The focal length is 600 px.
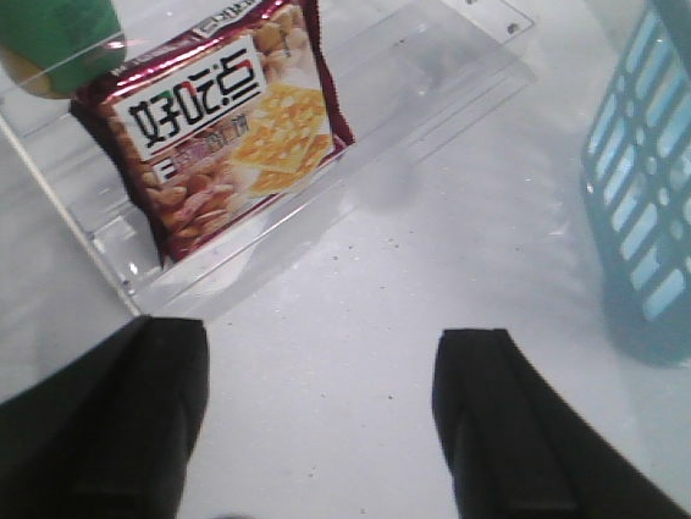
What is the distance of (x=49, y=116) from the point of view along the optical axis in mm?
436

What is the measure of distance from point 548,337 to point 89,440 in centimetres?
32.3

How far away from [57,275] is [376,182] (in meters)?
0.216

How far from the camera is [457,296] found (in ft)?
1.235

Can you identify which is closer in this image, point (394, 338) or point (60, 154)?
point (394, 338)

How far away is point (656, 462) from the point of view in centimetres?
33.4

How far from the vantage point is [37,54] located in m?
0.285

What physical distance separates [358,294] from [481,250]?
86mm

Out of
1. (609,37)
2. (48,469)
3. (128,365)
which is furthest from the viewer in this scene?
(609,37)

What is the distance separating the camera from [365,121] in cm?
44.1

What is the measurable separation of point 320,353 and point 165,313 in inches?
3.85

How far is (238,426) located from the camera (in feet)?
1.104

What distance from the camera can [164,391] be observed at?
9.3 centimetres

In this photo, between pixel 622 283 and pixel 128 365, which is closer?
pixel 128 365

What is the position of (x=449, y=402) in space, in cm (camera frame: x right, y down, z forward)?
(1.8, 2.4, 10.4)

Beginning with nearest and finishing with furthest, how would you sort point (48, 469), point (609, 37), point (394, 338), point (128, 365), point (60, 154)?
point (48, 469)
point (128, 365)
point (394, 338)
point (60, 154)
point (609, 37)

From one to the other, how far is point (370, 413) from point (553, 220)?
178 mm

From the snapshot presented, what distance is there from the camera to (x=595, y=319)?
1.216ft

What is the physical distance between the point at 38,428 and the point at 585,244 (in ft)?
1.228

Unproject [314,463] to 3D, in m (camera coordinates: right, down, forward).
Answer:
(-0.017, 0.109, 0.329)

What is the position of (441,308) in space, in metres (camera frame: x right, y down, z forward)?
(0.059, 0.030, 0.372)

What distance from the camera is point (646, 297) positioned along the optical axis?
0.336 metres

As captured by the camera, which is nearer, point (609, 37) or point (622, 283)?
point (622, 283)
